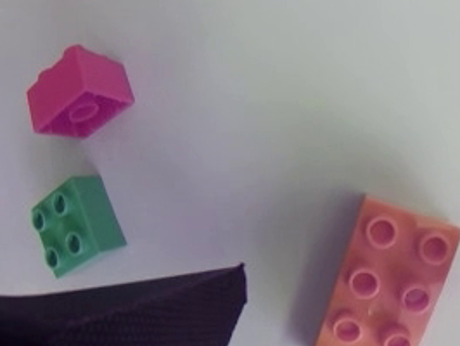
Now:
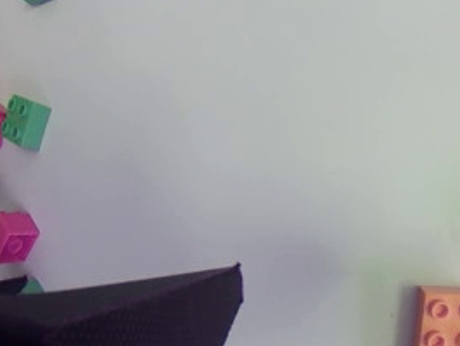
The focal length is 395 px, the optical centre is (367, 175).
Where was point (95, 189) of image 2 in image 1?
[284, 66]
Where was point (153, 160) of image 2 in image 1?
[418, 62]
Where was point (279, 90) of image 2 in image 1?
out of view
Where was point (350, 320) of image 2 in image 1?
out of view
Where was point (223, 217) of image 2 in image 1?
out of view
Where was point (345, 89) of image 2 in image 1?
out of view
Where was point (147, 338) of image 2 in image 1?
on the gripper
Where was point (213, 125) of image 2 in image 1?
out of view
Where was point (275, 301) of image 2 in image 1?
out of view
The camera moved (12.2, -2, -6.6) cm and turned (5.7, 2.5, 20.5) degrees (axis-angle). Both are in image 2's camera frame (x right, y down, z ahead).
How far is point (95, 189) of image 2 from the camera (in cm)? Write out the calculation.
In image 1: (284, 66)
Lens distortion: too large to triangulate
Estimated depth: about 20.1 cm
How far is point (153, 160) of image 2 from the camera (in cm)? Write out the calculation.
In image 1: (418, 62)
Lens distortion: too large to triangulate
Estimated depth: about 20.2 cm
